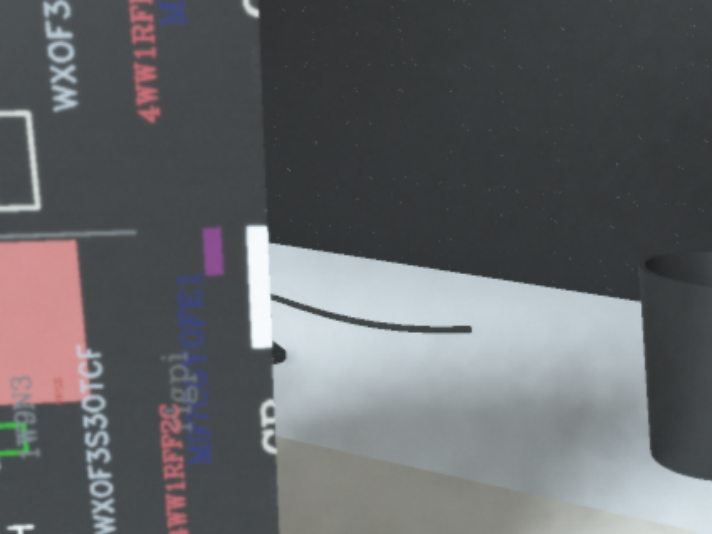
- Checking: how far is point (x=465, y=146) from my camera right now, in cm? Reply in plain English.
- 86.9 centimetres or so.
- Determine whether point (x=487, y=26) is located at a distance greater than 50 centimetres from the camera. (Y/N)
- Y
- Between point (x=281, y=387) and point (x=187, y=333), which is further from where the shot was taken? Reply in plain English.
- Point (x=281, y=387) is more distant.
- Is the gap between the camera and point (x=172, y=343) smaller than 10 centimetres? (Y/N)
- N
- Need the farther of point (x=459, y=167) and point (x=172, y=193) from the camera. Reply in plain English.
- I think point (x=459, y=167).
